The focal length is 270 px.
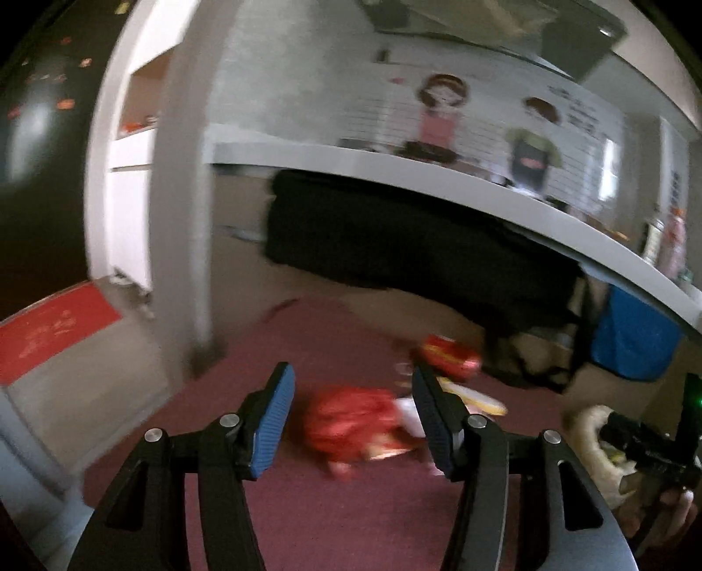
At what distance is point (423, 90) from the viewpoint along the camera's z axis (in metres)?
0.812

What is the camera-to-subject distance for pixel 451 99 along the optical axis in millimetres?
791

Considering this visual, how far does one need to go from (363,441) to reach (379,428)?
0.072 ft

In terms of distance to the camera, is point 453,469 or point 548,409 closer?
point 453,469

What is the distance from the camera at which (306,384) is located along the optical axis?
1.232 feet

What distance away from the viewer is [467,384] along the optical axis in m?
0.438

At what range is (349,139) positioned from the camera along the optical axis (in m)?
0.992

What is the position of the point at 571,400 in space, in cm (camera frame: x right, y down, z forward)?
(51.4, 24.3, 43.8)

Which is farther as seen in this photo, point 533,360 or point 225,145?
point 225,145

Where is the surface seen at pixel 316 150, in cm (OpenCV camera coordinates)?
(-6.6, -27.9, 46.1)

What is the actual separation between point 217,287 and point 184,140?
41.7cm

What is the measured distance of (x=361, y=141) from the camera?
0.980 m

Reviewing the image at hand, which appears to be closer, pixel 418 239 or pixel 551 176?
pixel 418 239

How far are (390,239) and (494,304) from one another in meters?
0.215

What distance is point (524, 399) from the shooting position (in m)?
0.411

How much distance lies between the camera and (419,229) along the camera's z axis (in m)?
0.448

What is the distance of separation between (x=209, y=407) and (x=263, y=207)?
0.445 meters
